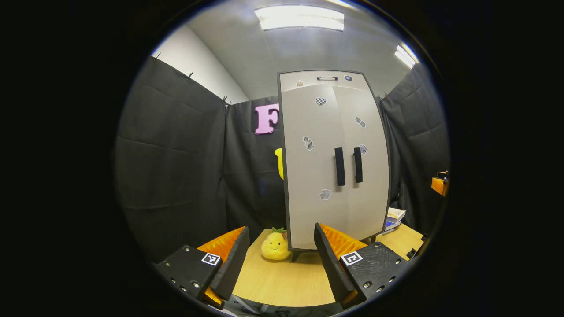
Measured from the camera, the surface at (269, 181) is 128.3 centimetres away.
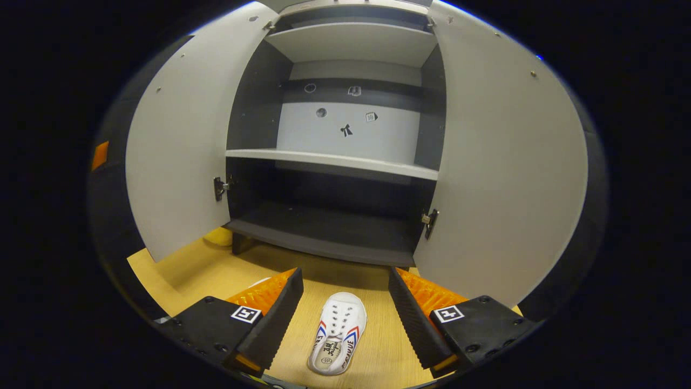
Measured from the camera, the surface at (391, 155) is 53.5 centimetres away.
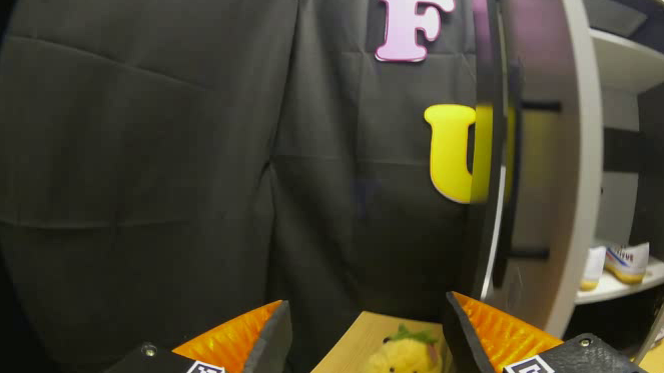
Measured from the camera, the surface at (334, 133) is 118.5 centimetres away.
